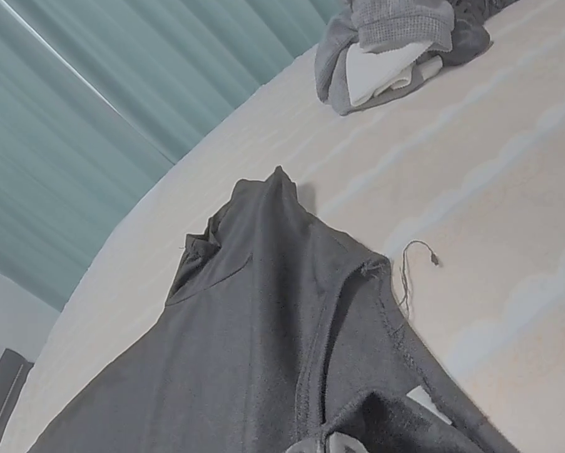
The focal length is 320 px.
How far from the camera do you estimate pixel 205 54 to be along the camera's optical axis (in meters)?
1.40

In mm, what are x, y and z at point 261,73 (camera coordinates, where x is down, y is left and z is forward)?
(-701, 105, 1444)

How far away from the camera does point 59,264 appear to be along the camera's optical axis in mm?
2057

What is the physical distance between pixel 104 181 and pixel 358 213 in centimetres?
186.9

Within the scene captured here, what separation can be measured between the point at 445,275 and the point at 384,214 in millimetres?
66

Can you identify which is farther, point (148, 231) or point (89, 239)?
point (89, 239)

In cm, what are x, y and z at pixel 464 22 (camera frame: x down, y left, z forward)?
(-19.5, -16.1, 25.0)

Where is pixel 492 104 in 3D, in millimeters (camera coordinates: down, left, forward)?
(-88, -142, 192)

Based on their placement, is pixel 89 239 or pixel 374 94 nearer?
pixel 374 94

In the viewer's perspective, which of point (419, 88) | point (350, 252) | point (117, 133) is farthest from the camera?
point (117, 133)

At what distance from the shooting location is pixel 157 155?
165.5 cm

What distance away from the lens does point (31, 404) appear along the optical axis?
1.899 feet

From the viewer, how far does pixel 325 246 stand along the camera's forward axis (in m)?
0.20

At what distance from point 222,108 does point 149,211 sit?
2.515ft

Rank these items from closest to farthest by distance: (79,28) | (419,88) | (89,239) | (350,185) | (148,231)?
1. (350,185)
2. (419,88)
3. (148,231)
4. (79,28)
5. (89,239)

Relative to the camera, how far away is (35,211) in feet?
5.97

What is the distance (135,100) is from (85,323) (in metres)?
1.24

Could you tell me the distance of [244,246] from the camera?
11.02 inches

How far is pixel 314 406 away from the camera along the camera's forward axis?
126mm

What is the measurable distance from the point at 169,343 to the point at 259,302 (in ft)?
0.44

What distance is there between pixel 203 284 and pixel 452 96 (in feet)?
0.88

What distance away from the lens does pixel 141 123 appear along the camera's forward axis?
5.148 feet

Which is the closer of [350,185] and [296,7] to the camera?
[350,185]
